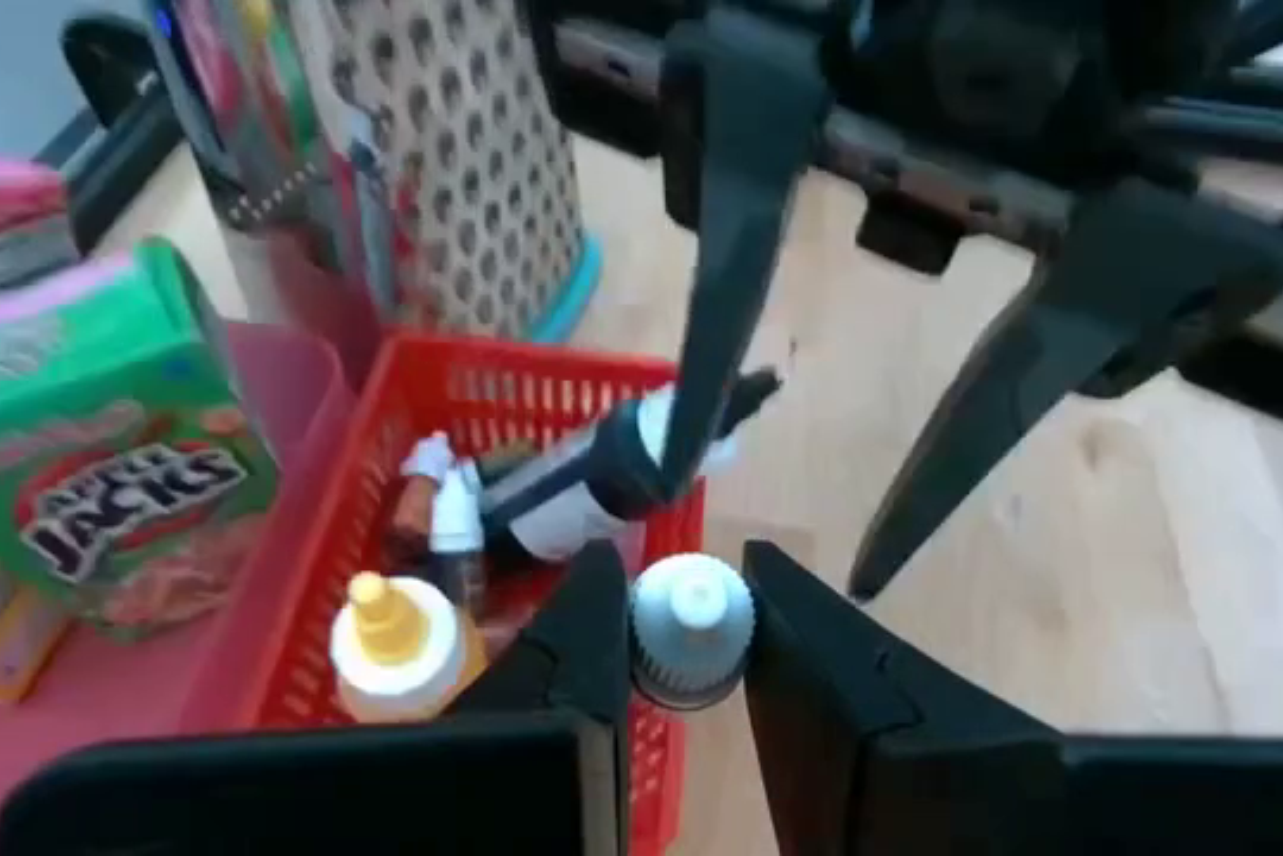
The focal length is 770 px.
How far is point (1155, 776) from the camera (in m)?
0.035
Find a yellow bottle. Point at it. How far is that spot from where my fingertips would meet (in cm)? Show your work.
Where the fingertips would meet: pixel (686, 572), depth ≈ 11.0 cm
Yellow bottle: pixel (405, 645), depth ≈ 16.0 cm
Forward = object depth - fingertip depth = 16.0 - 11.0 = 5.0 cm
Right of the fingertips ≈ -5.4 cm
Down from the fingertips ≈ 2.4 cm
Straight-line distance = √(forward² + right² + down²) = √(5.0² + (-5.4)² + 2.4²) = 7.7 cm
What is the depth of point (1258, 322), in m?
0.136
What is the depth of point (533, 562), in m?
0.254
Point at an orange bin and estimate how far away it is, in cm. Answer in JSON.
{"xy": [490, 391], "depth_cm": 27.7}
